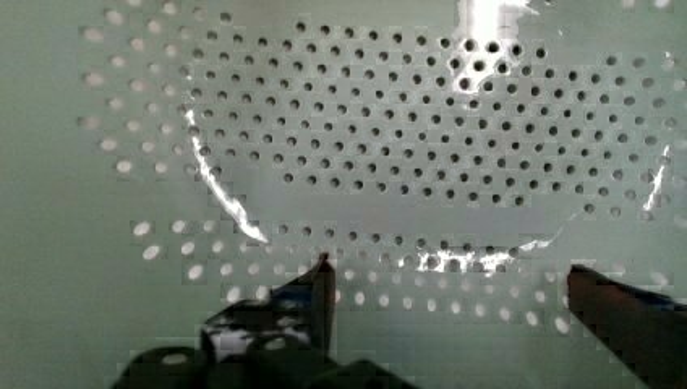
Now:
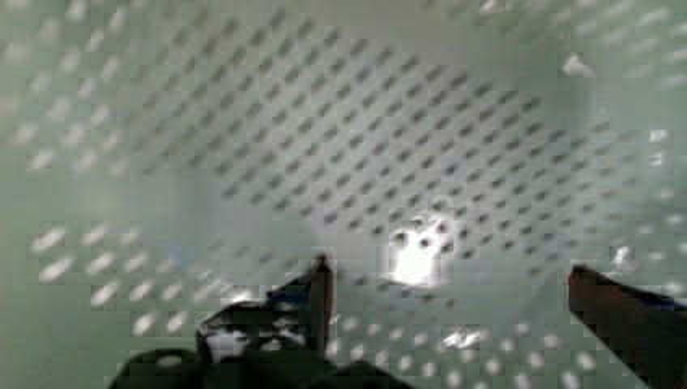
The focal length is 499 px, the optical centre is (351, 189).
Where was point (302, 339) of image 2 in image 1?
on the gripper
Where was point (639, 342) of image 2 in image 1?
on the gripper
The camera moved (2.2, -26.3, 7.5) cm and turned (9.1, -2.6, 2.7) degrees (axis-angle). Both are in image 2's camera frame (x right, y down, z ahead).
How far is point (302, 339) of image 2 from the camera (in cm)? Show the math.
In image 1: it moves with the camera, so can't triangulate
Estimated depth: about 10.7 cm
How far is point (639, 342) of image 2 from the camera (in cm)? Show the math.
In image 1: it moves with the camera, so can't triangulate
Estimated depth: about 13.2 cm
